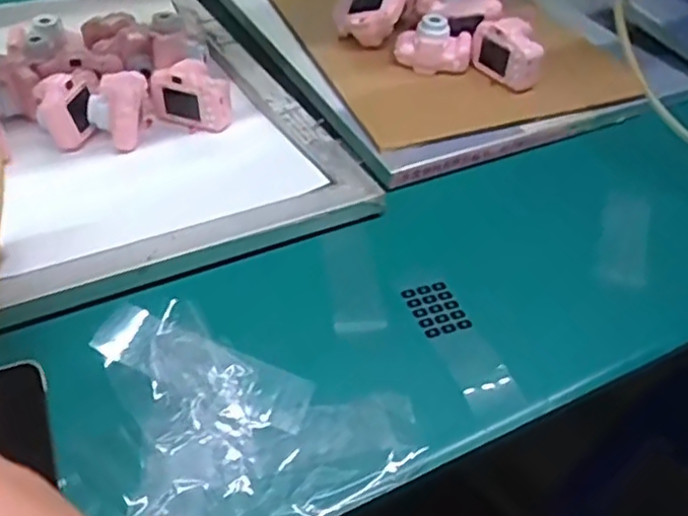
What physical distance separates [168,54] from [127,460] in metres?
0.45

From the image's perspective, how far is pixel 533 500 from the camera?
1.07 m

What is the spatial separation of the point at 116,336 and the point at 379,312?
191 mm

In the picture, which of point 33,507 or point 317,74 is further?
point 317,74

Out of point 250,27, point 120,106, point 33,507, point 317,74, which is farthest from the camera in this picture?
point 250,27

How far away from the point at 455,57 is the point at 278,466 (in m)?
0.50

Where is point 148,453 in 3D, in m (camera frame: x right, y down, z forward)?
(-0.120, 0.120, 0.409)

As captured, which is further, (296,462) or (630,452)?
(630,452)

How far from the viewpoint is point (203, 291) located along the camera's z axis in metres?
0.55

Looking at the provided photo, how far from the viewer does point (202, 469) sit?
40.2 centimetres

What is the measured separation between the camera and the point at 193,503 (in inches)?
15.22

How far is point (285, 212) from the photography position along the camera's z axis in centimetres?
56.5

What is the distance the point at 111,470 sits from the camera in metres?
0.40

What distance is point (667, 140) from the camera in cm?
67.1

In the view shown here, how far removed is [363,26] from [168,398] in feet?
1.62

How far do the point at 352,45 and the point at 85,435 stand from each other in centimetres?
55.7

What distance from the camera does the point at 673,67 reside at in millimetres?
846

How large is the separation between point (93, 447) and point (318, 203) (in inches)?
10.47

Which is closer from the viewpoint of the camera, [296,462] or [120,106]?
[296,462]

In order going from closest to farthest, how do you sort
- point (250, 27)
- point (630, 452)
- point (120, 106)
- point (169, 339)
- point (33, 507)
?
point (33, 507), point (169, 339), point (120, 106), point (250, 27), point (630, 452)

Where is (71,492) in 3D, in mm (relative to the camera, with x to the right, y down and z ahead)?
(-162, 139, 397)

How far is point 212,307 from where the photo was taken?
545 millimetres

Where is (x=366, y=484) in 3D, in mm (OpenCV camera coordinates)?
(14, 135, 402)
